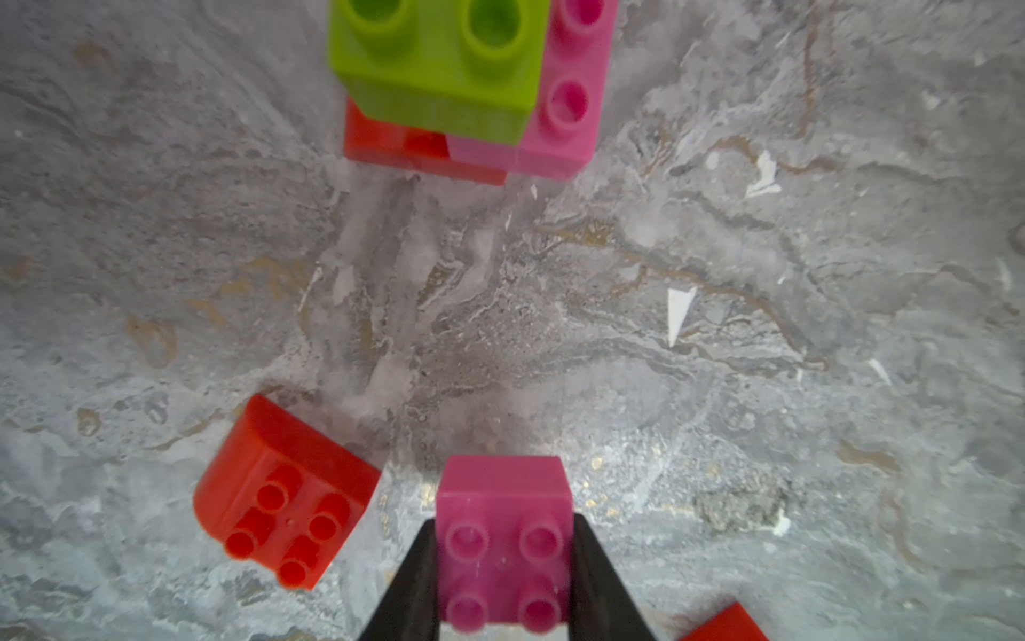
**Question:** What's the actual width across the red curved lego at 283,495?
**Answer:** Approximately 4.5 cm

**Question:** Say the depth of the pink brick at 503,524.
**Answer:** Approximately 8.0 cm

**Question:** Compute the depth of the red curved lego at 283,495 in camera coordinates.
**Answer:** Approximately 9.9 cm

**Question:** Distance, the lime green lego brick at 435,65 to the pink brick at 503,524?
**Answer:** Approximately 8.2 cm

